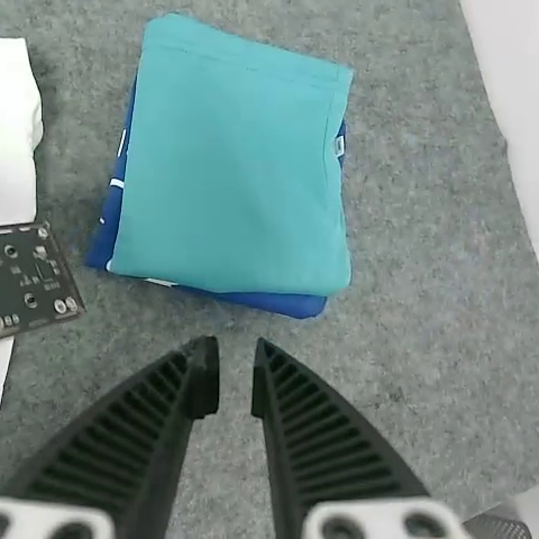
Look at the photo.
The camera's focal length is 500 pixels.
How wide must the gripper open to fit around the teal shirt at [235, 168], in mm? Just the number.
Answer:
143
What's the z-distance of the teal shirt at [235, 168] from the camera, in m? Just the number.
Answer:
0.312
